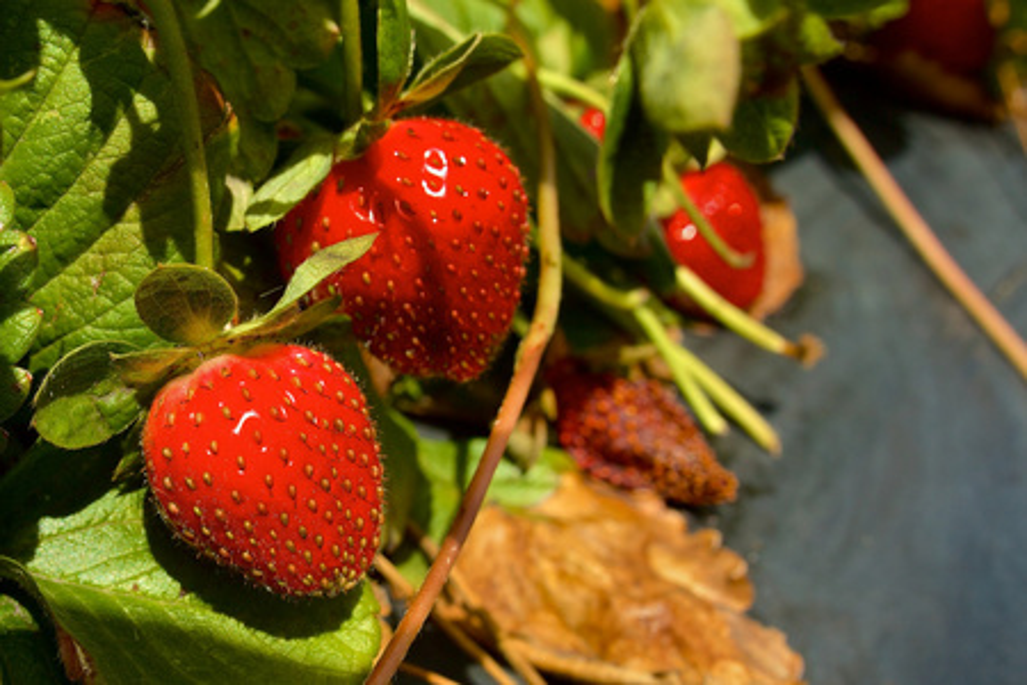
narrower than 0.8 inches, the ripe strawberry seen at <423, 245>? True or false? Answer: false
Find the distance between the strawberry stem seen at <678, 359> and the strawberry calyx seen at <197, 336>. Measure in inches. Roughly is fine. Answer: ~5 inches
What would the strawberry calyx seen at <197, 336> measure tip to tip? Measure in inches. Roughly is fine. Answer: ~2 inches
Say which is nearer to the lens: the strawberry calyx seen at <197, 336> or the strawberry stem seen at <678, 359>. Answer: the strawberry calyx
